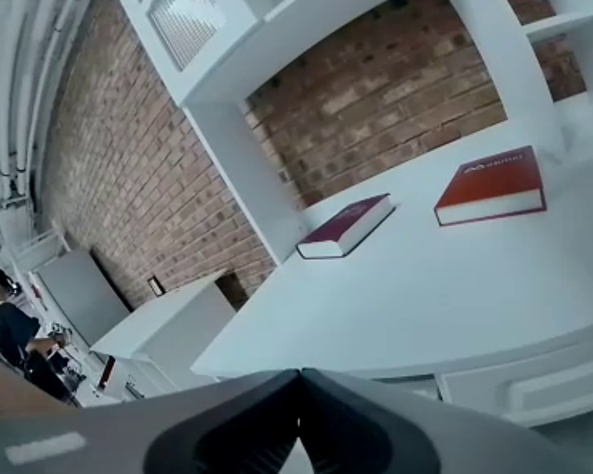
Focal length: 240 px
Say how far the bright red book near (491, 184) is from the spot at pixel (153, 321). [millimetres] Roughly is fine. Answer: 1300
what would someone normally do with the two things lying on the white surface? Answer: read them
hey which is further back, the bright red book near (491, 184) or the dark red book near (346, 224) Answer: dark red book
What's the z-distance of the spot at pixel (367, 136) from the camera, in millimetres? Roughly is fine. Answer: 707
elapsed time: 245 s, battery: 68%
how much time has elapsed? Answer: 245 s
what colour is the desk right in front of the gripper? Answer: white
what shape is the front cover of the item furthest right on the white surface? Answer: rectangular
